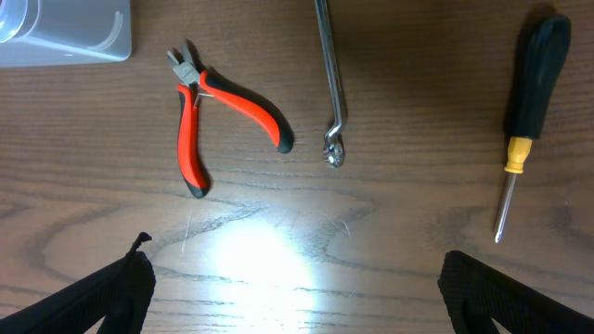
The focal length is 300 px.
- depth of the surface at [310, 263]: 9.1 in
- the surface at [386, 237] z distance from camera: 8.8 in
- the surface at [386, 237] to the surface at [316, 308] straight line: 3.1 in
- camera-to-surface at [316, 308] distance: 9.2 in
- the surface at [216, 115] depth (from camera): 8.7 in
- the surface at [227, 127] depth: 8.7 in
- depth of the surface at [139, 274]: 3.5 in
